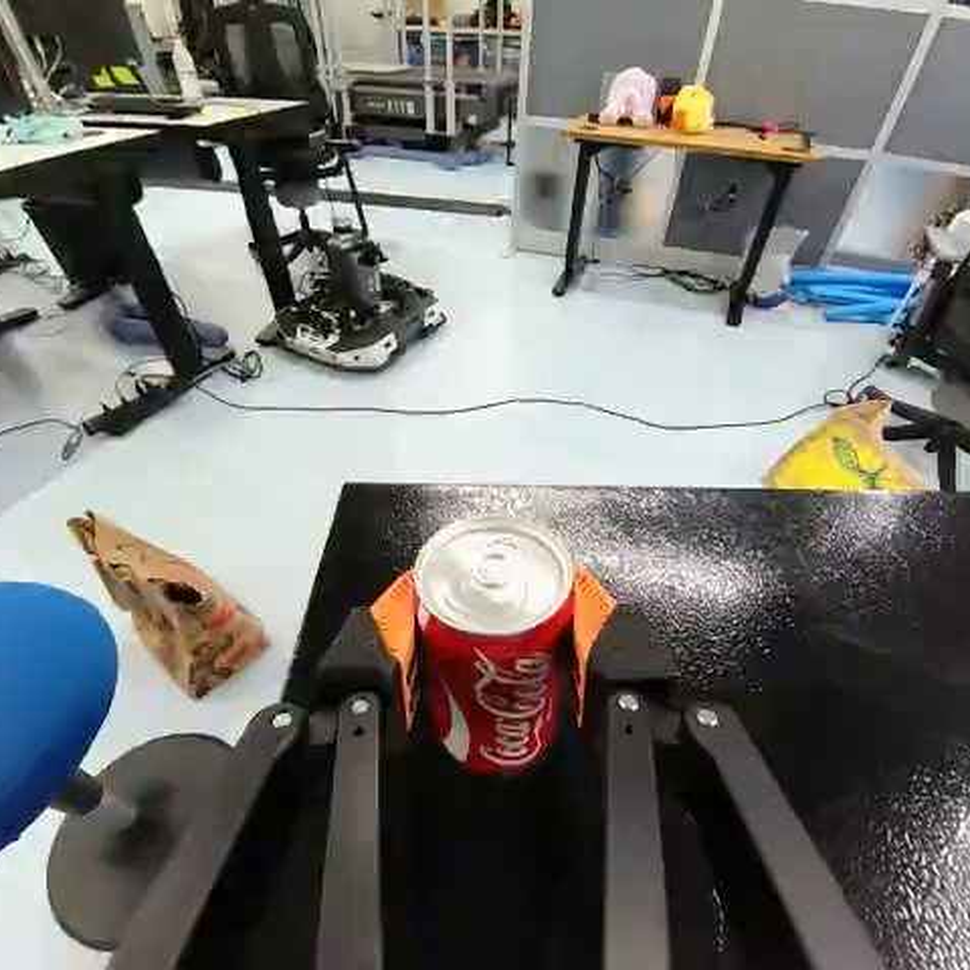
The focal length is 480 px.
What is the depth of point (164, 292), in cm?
157.1
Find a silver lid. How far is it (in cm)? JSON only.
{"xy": [496, 576], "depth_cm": 17.2}
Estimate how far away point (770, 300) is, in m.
2.49
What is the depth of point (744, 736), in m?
0.12
